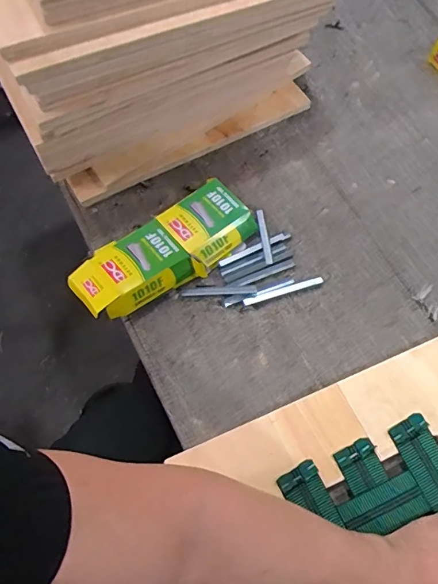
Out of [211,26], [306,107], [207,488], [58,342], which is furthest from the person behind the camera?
[58,342]

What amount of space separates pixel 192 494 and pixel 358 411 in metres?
0.257

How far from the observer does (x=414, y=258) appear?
0.631m

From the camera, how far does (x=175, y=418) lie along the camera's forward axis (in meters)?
0.546

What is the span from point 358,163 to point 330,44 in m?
0.258

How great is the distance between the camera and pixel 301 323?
0.595 meters

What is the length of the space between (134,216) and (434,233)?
1.429 ft

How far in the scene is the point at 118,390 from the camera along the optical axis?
0.580 meters

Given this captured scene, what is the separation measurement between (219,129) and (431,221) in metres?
0.347

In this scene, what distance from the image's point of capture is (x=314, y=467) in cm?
51.0

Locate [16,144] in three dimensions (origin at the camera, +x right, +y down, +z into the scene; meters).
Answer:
(-0.601, -0.438, 1.332)

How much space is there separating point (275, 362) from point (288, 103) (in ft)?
1.407

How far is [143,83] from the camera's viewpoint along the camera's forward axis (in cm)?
55.1

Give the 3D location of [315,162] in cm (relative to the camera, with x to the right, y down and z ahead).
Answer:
(15.2, -20.3, 70.1)

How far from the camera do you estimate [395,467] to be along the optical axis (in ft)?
1.699

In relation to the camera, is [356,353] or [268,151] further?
[268,151]

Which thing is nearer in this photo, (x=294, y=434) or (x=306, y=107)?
(x=294, y=434)

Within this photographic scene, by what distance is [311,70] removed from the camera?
29.79 inches

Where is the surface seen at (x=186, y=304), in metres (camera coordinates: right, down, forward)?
(-0.044, 0.017, 0.600)

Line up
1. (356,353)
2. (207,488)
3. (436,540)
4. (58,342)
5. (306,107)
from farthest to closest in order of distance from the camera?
(58,342) → (306,107) → (356,353) → (436,540) → (207,488)

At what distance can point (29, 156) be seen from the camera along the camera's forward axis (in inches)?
52.42

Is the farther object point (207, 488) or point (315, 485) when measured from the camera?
point (315, 485)

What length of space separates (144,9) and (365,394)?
1.656ft
